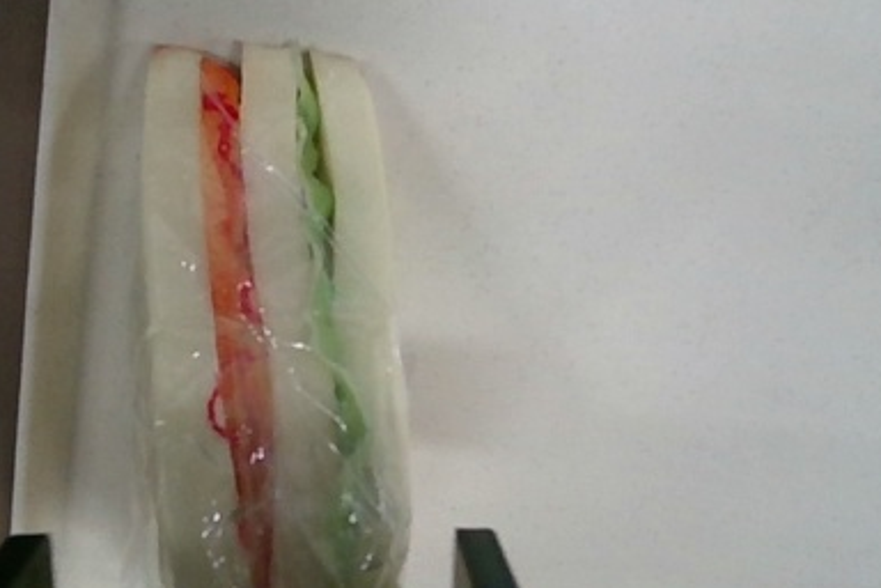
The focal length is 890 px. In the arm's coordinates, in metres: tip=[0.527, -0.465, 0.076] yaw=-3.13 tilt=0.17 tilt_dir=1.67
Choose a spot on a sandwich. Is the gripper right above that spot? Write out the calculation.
Sandwich: pixel (262, 393)
Where the gripper would land: (305, 549)
Gap right in the picture ≈ -0.008 m
Gap up in the picture ≈ 0.024 m
Picture right, in the arm's axes = (cos(yaw), sin(yaw)) = (cos(-3.13), sin(-3.13)) = (-1.000, -0.012)
Picture up, in the arm's axes = (-sin(yaw), cos(yaw)) = (0.012, -1.000)
Move = gap right * picture right + gap up * picture up = -0.008 * (-1.000, -0.012) + 0.024 * (0.012, -1.000) = (0.008, -0.024) m
Target = tip + move = (0.527, -0.465) + (0.008, -0.024) = (0.535, -0.489) m
Distance to move = sqrt(0.008^2 + (-0.024)^2) = 0.025 m
Lined up (within 0.02 m)? 0.025 >= 0.02, so no
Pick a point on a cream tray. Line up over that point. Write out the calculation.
Cream tray: pixel (730, 161)
Where the gripper would land: (305, 549)
Gap right in the picture ≈ 0.104 m
Gap up in the picture ≈ 0.054 m
Picture right, in the arm's axes = (cos(yaw), sin(yaw)) = (cos(-3.13), sin(-3.13)) = (-1.000, -0.012)
Picture up, in the arm's axes = (-sin(yaw), cos(yaw)) = (0.012, -1.000)
Move = gap right * picture right + gap up * picture up = 0.104 * (-1.000, -0.012) + 0.054 * (0.012, -1.000) = (-0.103, -0.055) m
Target = tip + move = (0.527, -0.465) + (-0.103, -0.055) = (0.424, -0.520) m
Distance to move = sqrt((-0.103)^2 + (-0.055)^2) = 0.117 m
Lined up before moving (within 0.02 m)? 0.117 >= 0.02, so no
